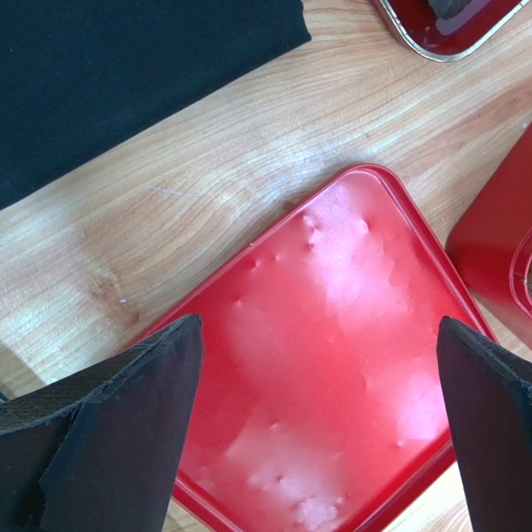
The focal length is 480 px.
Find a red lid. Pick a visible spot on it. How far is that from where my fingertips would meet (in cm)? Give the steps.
Where the fingertips would meet: at (319, 331), depth ≈ 14.9 cm
Red lid: at (316, 449), depth ≈ 27.1 cm
Ahead = object depth − fingertip depth = 27.1 − 14.9 = 12.2 cm
Right of the fingertips ≈ -0.2 cm
Down from the fingertips ≈ 8.2 cm
Distance = √(ahead² + right² + down²) = √(12.2² + (-0.2)² + 8.2²) = 14.7 cm
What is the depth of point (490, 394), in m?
0.101
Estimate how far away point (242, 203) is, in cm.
22.6
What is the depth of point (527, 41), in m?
0.260
